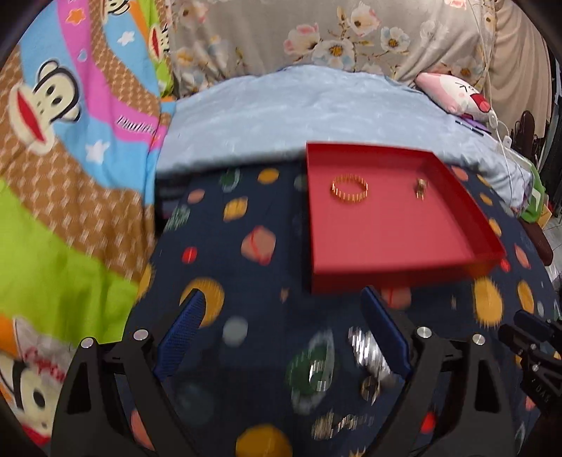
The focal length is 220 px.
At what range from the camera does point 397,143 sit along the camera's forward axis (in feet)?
1.181

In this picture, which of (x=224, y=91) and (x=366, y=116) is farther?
(x=224, y=91)

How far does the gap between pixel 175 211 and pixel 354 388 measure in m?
0.333

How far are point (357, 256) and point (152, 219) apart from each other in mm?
317

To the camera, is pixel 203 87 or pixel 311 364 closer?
pixel 311 364

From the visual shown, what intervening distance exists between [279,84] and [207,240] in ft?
2.646

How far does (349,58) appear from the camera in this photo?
0.797 meters

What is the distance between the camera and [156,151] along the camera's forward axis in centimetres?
37.4

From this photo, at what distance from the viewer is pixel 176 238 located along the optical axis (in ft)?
0.897

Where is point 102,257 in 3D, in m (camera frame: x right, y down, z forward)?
(-0.254, 0.042, 0.226)

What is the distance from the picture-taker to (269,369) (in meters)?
0.156

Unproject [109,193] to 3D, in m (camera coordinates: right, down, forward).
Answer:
(-0.301, -0.061, 0.286)

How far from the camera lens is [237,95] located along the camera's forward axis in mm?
673

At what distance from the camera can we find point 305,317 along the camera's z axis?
0.617ft

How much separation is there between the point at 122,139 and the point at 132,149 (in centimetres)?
5.1

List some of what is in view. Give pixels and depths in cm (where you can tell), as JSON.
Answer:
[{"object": "red tray", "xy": [403, 242], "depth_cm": 23.7}, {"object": "gold bracelet", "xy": [350, 188]}, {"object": "monkey-print quilt", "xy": [70, 140]}, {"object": "dark planet-print cloth", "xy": [228, 266], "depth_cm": 23.5}]

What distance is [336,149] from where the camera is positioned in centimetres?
33.1

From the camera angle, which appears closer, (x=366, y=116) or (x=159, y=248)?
(x=159, y=248)
